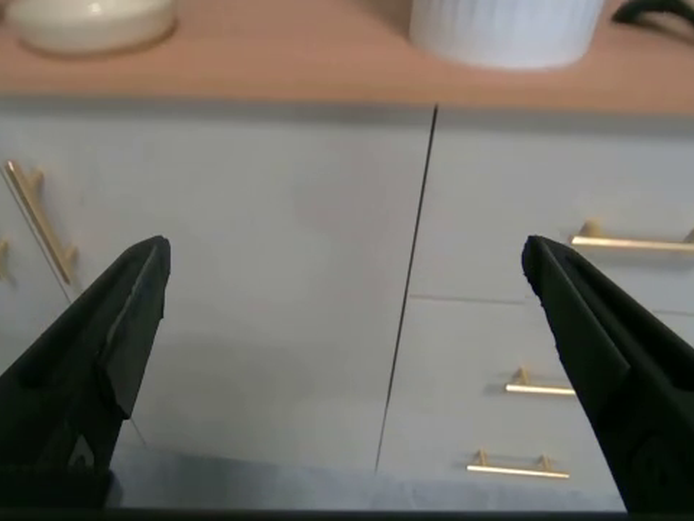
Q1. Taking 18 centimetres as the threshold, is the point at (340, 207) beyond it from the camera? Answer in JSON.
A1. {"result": true}

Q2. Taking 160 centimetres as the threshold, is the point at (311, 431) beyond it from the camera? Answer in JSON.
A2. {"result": false}

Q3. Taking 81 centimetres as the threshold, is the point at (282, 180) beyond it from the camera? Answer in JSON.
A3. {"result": false}

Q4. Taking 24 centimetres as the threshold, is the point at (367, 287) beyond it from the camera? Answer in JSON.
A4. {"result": true}

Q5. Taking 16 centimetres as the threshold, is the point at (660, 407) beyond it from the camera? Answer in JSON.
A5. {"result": false}

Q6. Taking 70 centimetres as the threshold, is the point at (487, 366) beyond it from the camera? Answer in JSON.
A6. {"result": false}

